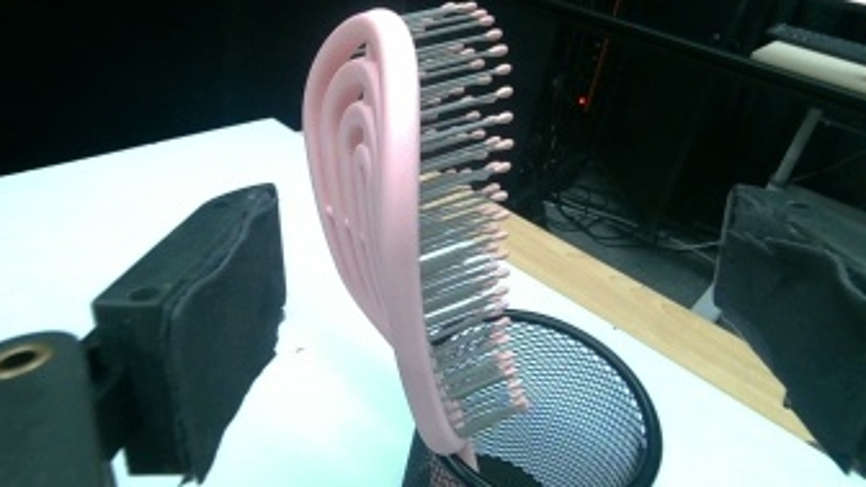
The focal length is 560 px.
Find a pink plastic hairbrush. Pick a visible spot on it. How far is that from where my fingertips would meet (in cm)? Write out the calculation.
Where the fingertips would meet: at (496, 210), depth ≈ 11.2 cm
Pink plastic hairbrush: at (403, 145), depth ≈ 10.4 cm
Ahead = object depth − fingertip depth = 10.4 − 11.2 = -0.8 cm
Right of the fingertips ≈ -1.8 cm
Down from the fingertips ≈ -1.3 cm
Straight-line distance = √(ahead² + right² + down²) = √((-0.8)² + (-1.8)² + (-1.3)²) = 2.4 cm
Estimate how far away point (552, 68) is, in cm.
182.8
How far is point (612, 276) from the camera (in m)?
0.481
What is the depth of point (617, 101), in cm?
192.9
